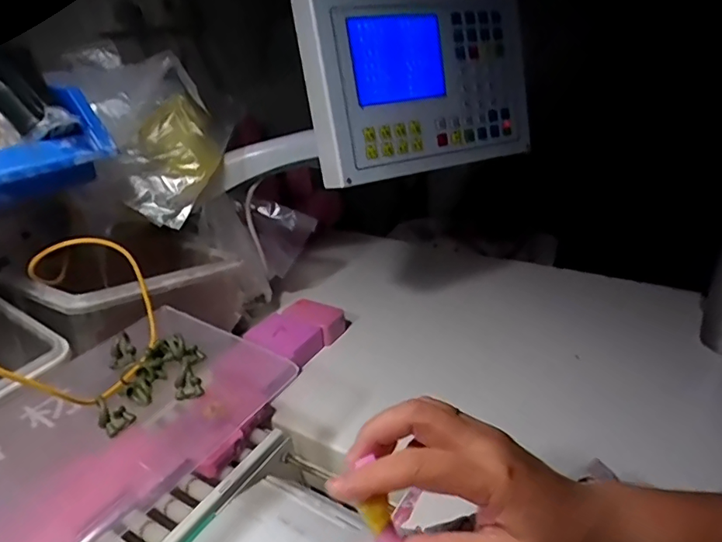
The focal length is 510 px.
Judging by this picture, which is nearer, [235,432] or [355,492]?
[355,492]

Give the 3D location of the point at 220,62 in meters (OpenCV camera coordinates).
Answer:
(-0.285, -0.422, 1.025)

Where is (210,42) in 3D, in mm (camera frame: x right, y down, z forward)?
(-294, -446, 988)

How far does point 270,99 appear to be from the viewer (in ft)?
3.410

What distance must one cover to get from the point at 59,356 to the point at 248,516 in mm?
201

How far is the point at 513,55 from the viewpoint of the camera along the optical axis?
20.54 inches

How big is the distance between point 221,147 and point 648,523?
48.4cm

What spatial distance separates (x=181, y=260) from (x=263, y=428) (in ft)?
0.782

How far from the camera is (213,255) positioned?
23.08 inches

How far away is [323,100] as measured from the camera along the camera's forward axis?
0.477 meters

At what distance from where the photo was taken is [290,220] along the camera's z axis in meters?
0.651

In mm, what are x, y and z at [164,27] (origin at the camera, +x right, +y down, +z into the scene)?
(-346, -427, 889)

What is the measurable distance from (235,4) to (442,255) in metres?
0.589

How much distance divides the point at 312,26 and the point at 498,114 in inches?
8.51

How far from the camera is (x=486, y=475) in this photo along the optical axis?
253 mm

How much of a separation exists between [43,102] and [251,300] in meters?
0.313

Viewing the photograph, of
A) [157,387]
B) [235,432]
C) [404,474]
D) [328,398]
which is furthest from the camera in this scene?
[328,398]

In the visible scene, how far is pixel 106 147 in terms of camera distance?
43.5 cm

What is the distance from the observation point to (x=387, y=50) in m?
0.481

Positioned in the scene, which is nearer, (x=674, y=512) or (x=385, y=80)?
(x=674, y=512)

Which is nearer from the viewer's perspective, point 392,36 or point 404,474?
point 404,474

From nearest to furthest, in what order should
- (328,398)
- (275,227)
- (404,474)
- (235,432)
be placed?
(404,474) → (235,432) → (328,398) → (275,227)

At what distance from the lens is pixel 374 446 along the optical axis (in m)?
0.282
